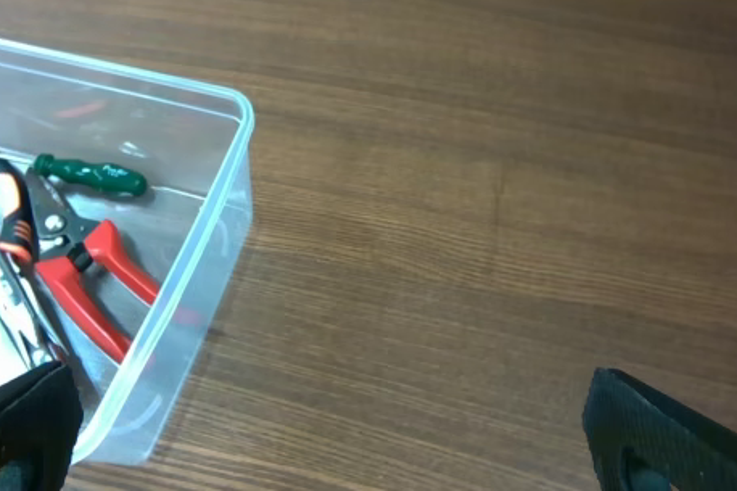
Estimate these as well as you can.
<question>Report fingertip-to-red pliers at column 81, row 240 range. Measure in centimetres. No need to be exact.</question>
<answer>27 cm</answer>
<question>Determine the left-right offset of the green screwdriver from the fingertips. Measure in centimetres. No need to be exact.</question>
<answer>Left by 15 cm</answer>
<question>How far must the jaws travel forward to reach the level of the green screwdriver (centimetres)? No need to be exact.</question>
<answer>24 cm</answer>
